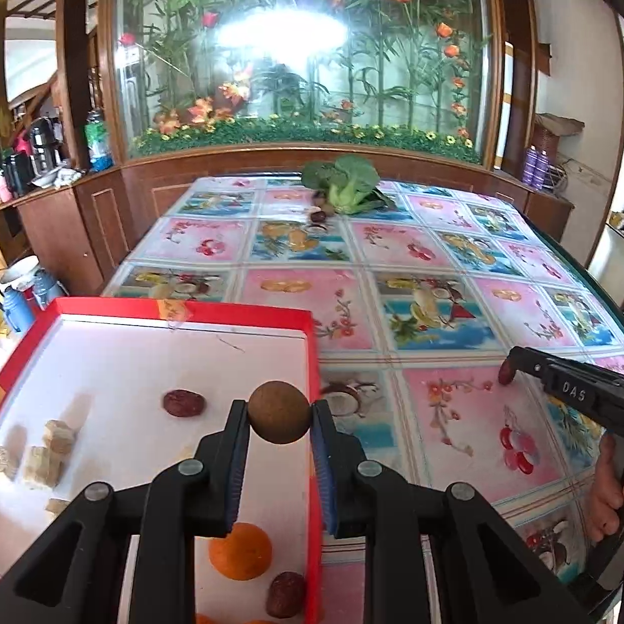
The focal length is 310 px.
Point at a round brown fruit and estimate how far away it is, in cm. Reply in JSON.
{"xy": [279, 412], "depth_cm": 10.4}
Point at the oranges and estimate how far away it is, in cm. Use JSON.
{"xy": [241, 552], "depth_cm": 11.4}
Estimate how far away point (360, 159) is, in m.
0.430
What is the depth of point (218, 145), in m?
1.107
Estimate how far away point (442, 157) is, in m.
1.101
